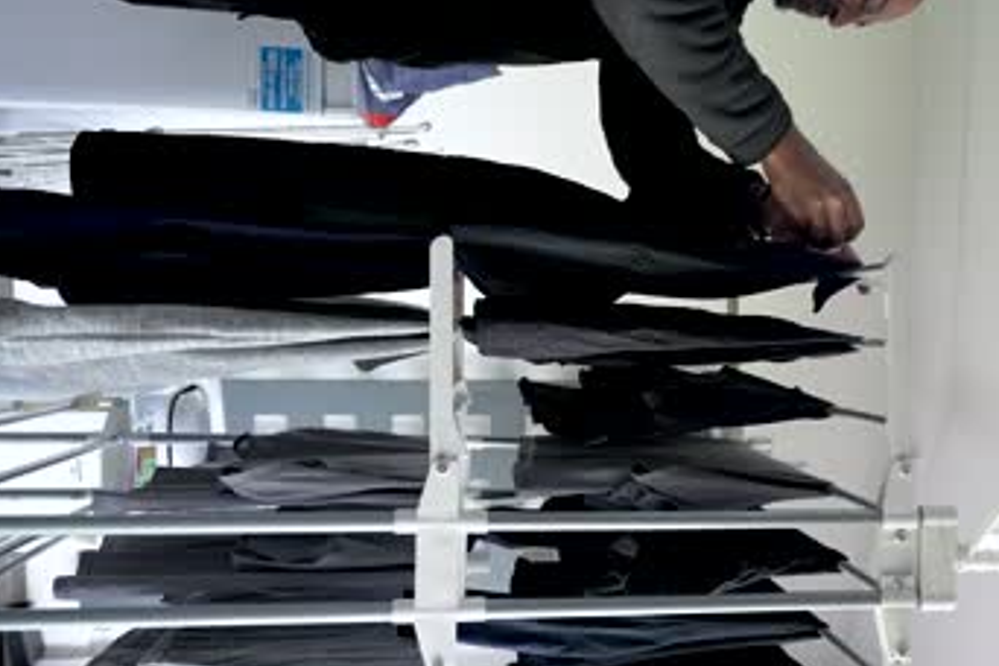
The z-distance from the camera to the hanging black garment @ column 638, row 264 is 1.65 meters.
